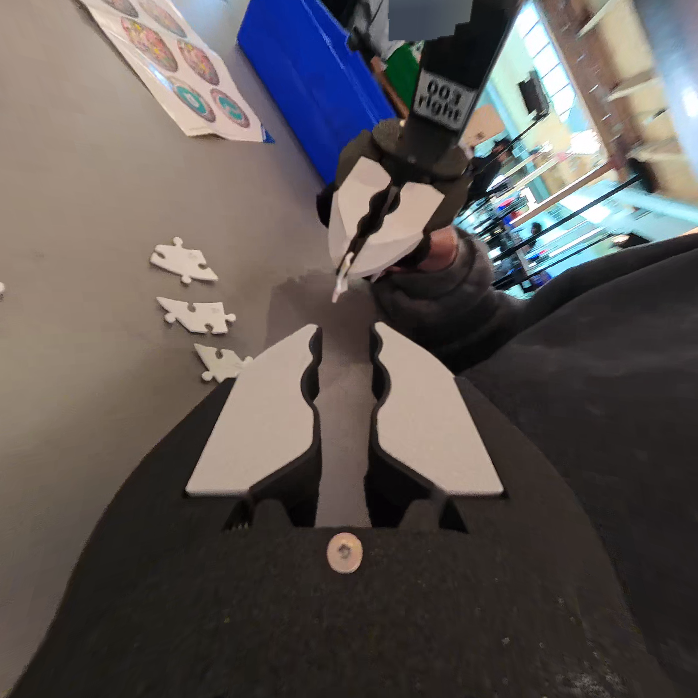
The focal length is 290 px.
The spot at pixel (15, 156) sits 6.0 in from the camera.
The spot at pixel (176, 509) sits 2.3 in from the camera.
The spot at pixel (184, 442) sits 2.8 in from the camera.
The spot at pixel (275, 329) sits 9.2 in from the camera.
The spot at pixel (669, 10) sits 97.3 in from the camera.
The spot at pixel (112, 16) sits 9.6 in from the camera.
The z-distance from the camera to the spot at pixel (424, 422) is 3.1 in.
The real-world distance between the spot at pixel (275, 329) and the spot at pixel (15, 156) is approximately 6.5 in.
